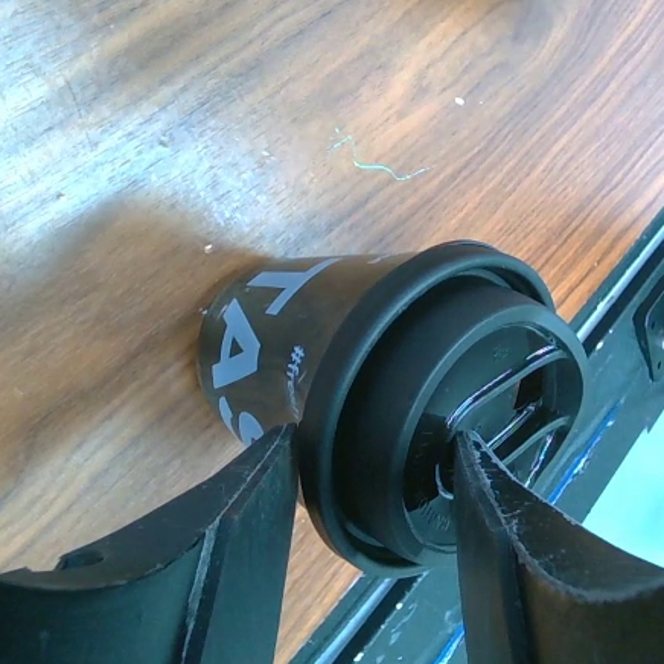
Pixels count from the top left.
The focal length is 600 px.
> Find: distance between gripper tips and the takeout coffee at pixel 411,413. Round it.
1 inch.
